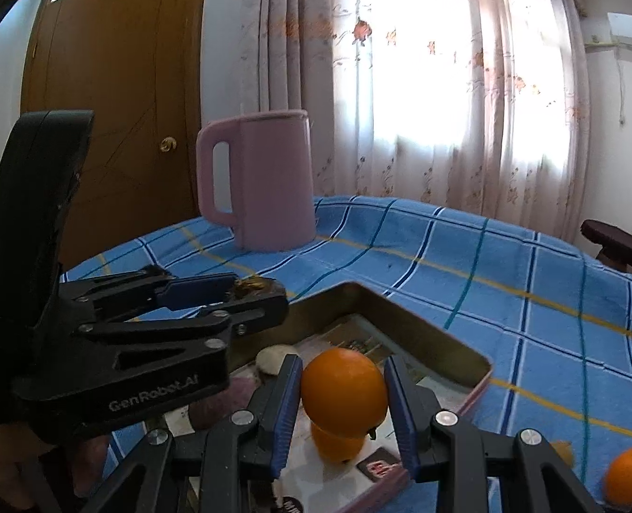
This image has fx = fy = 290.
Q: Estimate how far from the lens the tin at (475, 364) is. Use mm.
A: 159
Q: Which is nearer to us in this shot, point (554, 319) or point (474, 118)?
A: point (554, 319)
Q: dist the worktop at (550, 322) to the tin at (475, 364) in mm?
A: 168
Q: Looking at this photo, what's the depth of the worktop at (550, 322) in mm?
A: 233
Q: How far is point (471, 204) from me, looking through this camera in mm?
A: 1239
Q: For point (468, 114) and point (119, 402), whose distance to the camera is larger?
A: point (468, 114)
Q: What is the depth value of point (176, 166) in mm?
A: 962
